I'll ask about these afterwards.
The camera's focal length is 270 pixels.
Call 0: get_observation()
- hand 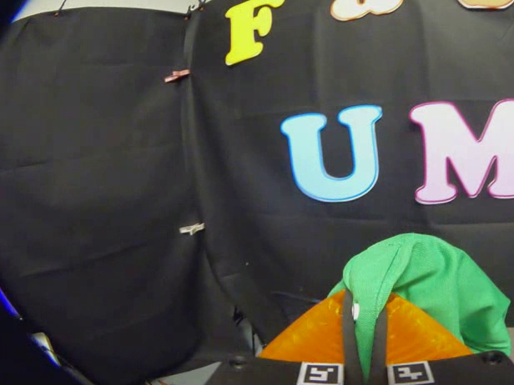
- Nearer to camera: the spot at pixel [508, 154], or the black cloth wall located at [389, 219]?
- The spot at pixel [508, 154].
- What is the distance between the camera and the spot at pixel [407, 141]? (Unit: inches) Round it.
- 25 inches.
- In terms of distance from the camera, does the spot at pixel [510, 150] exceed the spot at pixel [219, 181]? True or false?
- False.
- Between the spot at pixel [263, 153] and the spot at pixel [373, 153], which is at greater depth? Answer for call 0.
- The spot at pixel [263, 153].
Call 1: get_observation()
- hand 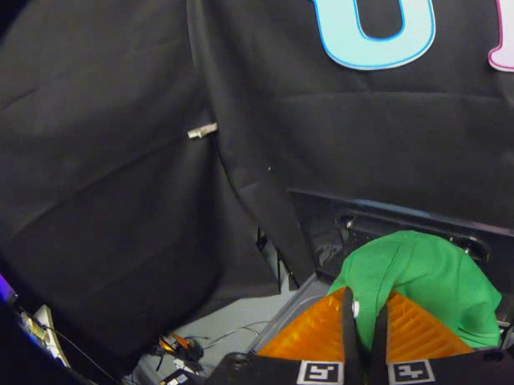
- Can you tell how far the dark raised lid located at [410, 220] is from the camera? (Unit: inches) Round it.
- 10 inches.
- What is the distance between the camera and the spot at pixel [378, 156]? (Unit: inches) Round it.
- 24 inches.
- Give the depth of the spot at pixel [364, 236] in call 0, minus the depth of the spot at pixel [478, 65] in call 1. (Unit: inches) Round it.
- 16 inches.
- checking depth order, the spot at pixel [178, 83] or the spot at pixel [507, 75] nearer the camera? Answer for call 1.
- The spot at pixel [507, 75].
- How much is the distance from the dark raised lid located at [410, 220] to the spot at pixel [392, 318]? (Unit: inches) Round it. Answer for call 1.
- 7 inches.
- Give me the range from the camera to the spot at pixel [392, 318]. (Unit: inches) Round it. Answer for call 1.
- 4 inches.
